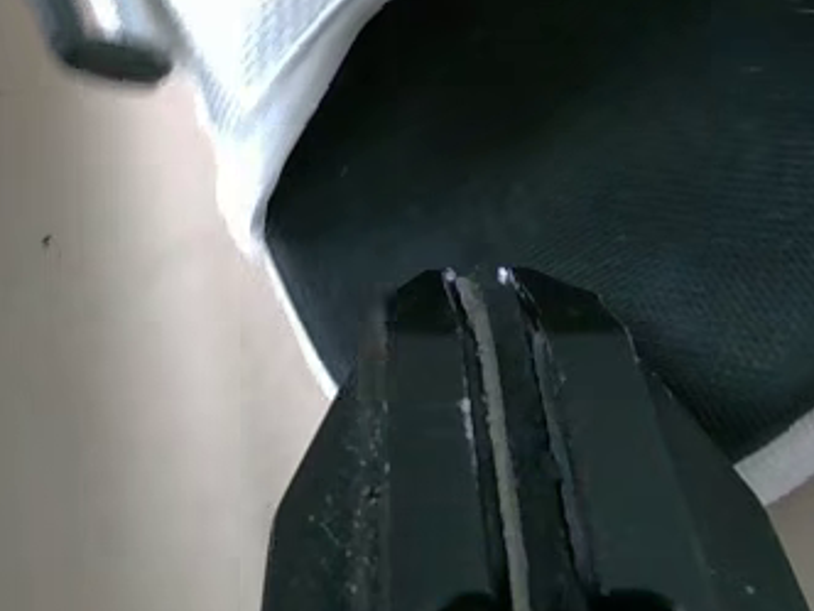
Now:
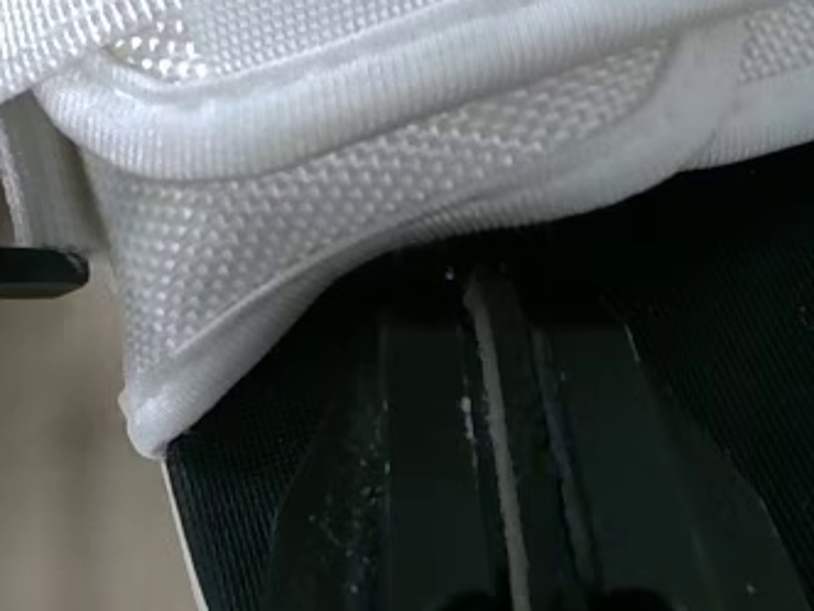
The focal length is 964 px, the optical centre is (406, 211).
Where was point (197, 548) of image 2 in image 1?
[288, 261]
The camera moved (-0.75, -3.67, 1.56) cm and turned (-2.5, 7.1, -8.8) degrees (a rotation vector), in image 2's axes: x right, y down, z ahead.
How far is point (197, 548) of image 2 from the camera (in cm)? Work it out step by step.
Match in image 1: (288, 261)
Lens distortion: small
Corrected for the turn = (288, 261) rotated by (2.5, -7.1, 8.8) degrees = (162, 191)
Parallax in y = 191 - 548 = -357 px
Pixels from centre = 191 - 211 = -20 px
Depth = (focal length * move down - pixels from centre * move ahead) / parallax = (964 * (-3.67) - (-20) * 1.56) / (-357) = (-3537.88 - (-31.2)) / (-357) = -3506.68 / (-357) = 9.8 cm
